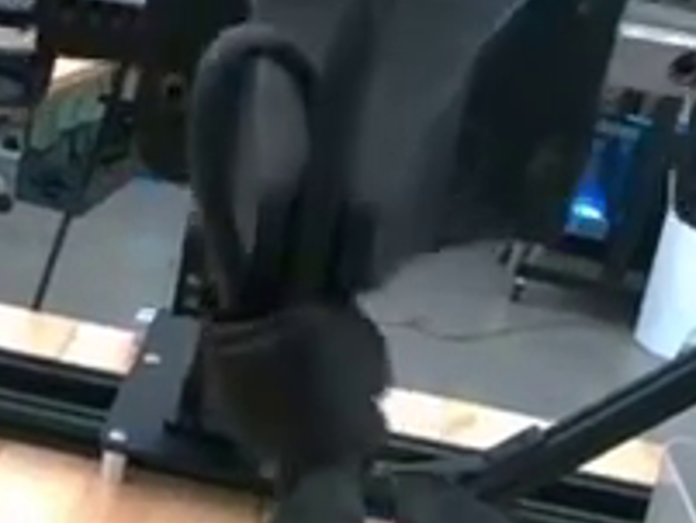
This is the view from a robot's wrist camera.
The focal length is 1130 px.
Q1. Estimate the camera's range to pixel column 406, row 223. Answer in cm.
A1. 13.6

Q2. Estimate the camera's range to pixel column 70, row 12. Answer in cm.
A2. 19.5

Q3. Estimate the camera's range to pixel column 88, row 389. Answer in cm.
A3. 63.5

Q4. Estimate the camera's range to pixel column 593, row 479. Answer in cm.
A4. 65.8

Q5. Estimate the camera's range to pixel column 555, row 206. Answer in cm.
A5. 18.4

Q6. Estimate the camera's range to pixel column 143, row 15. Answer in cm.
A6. 17.4

